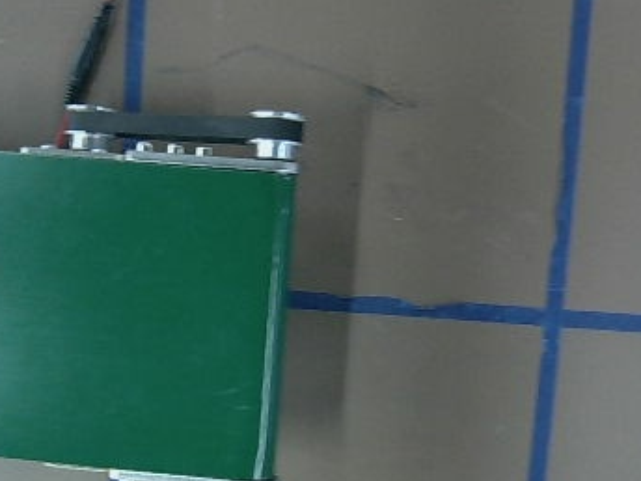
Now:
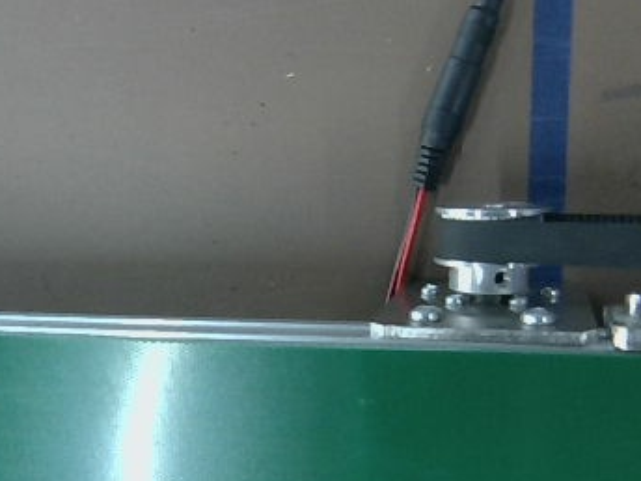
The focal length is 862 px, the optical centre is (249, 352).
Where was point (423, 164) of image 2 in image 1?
[68, 94]
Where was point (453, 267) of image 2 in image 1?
[72, 134]
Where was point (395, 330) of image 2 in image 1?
[32, 150]
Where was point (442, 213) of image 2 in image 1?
[66, 107]
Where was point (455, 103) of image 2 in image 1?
[84, 64]
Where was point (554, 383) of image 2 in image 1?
[101, 175]
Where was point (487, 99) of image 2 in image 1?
[102, 66]
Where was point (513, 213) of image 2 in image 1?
[96, 108]
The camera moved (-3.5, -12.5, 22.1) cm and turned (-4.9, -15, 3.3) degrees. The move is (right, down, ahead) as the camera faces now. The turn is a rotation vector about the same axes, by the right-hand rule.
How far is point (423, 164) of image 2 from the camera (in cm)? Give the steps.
Match in image 1: (68, 94)
Lens distortion: small
Corrected for the turn = (68, 94) rotated by (4.9, 15, -3.3) degrees = (278, 22)
Shift in x = 278 − 423 = -145 px
Pixels from centre = 278 − 249 = 29 px
Depth = (focal length × move right − pixels from centre × move ahead) / shift = (862 × (-3.5) − 29 × 22.1) / (-145) = (-3017 − 640.9) / (-145) = -3657.9 / (-145) = 25.2 cm
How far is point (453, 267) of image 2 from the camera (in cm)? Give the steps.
Match in image 1: (72, 134)
Lens distortion: small
Corrected for the turn = (72, 134) rotated by (4.9, 15, -3.3) degrees = (284, 63)
Shift in y = 63 − 267 = -204 px
Pixels from centre = 63 − 352 = -289 px
Depth = (focal length × move down − pixels from centre × move ahead) / shift = (862 × (-12.5) − (-289) × 22.1) / (-204) = (-10775 − (-6386.9)) / (-204) = -4388.1 / (-204) = 21.5 cm
